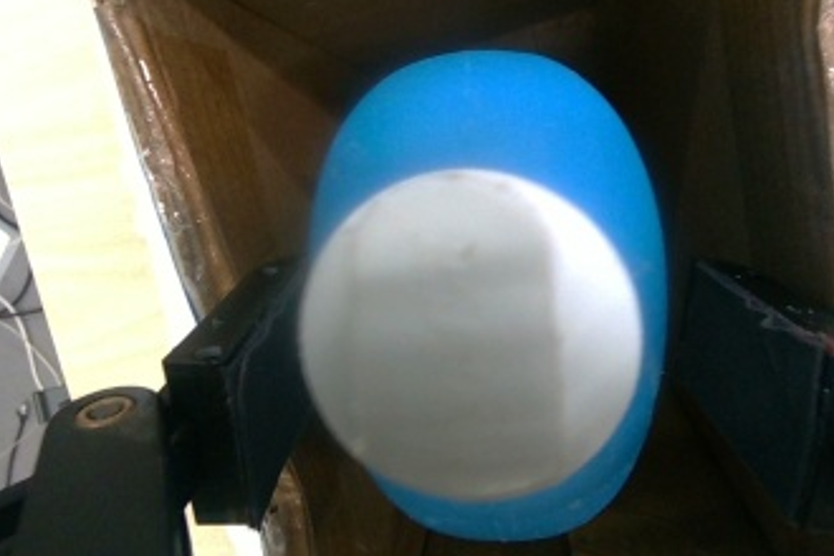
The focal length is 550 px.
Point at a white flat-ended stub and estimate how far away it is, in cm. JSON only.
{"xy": [471, 334], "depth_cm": 6.6}
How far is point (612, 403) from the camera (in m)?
0.067
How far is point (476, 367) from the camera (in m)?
0.067
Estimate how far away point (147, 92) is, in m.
0.082
